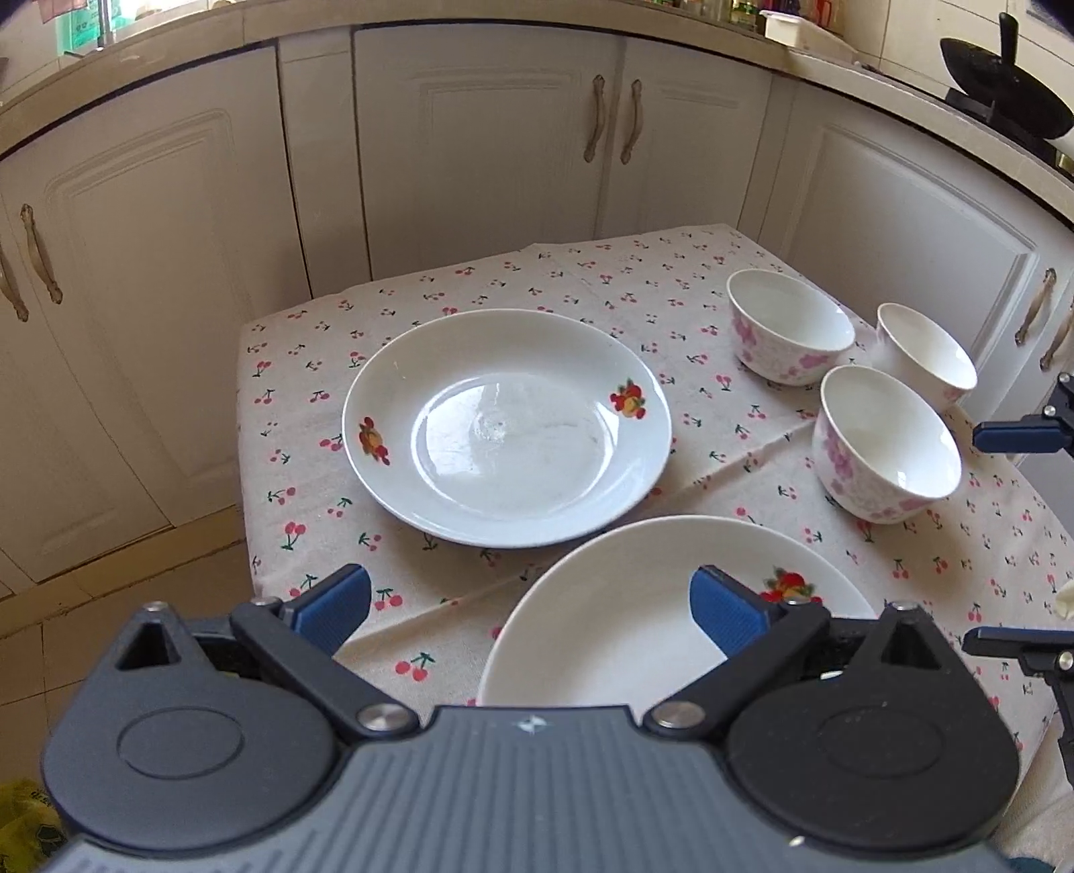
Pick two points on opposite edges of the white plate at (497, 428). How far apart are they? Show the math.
True span ≈ 17.8 cm
Opposite edges: (342, 428), (670, 428)
Span in the image = 670 - 342 = 328 px
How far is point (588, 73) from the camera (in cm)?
56.0
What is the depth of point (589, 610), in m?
0.21
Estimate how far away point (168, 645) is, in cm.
7.3
